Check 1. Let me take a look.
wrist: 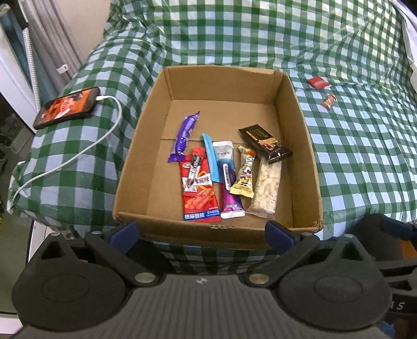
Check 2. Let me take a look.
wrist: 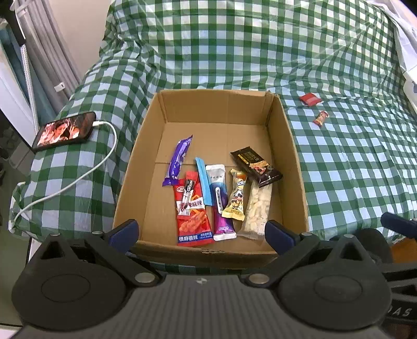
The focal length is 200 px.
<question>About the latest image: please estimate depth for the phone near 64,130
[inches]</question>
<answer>The camera depth at the phone near 64,130 is 12.3 inches.</answer>
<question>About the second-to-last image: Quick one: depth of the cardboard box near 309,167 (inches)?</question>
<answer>The cardboard box near 309,167 is at a depth of 10.2 inches.</answer>
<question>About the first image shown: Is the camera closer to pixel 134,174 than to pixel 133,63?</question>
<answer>yes</answer>
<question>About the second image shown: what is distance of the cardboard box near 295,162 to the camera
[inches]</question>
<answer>The cardboard box near 295,162 is at a depth of 11.7 inches.</answer>
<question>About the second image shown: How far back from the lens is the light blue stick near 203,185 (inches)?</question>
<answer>The camera is separated from the light blue stick near 203,185 by 14.7 inches.</answer>
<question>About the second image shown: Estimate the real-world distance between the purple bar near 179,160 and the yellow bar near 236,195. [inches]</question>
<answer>Measured point to point, the purple bar near 179,160 and the yellow bar near 236,195 are 5.5 inches apart.</answer>
